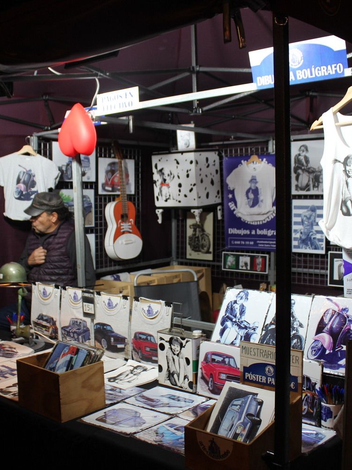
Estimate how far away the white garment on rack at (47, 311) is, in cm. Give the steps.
Edge pixels: (47, 284), (46, 337)
Actual size ≈ 36.9 cm
Size in pixels = √((47 − 46)² + (337 − 284)²) = 53 px
Focal length ≈ 490 px
Depth = focal length × actual size / size in pixels = 490 × 36.9 / 53 = 341.2 cm
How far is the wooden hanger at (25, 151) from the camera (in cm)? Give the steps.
Edge pixels: (14, 153), (37, 155)
Actual size ≈ 23.6 cm
Size in pixels = √((37 − 14)² + (155 − 153)²) = 23 px
Depth = focal length × actual size / size in pixels = 490 × 23.6 / 23 = 502.8 cm
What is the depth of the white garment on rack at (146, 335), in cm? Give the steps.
Edge pixels: (154, 299), (146, 362)
Actual size ≈ 36.5 cm
Size in pixels = √((154 − 146)² + (362 − 299)²) = 64 px
Depth = focal length × actual size / size in pixels = 490 × 36.5 / 64 = 279.5 cm
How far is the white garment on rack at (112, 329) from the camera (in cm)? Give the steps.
Edge pixels: (114, 294), (113, 354)
Actual size ≈ 36.9 cm
Size in pixels = √((114 − 113)² + (354 − 294)²) = 60 px
Depth = focal length × actual size / size in pixels = 490 × 36.9 / 60 = 301.4 cm
